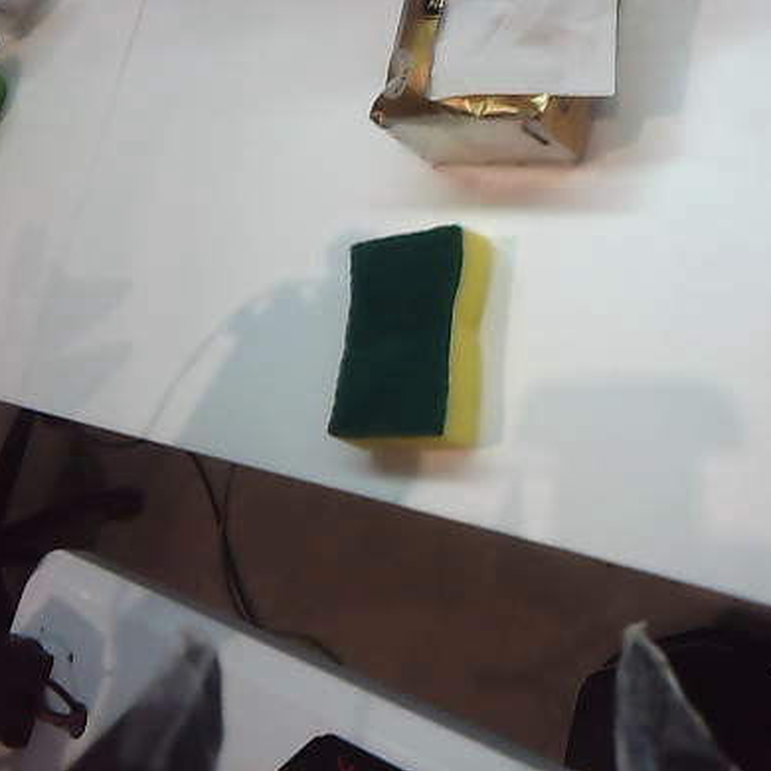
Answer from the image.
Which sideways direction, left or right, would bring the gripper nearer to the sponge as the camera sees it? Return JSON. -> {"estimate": "left"}
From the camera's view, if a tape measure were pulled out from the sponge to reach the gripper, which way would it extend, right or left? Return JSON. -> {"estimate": "right"}
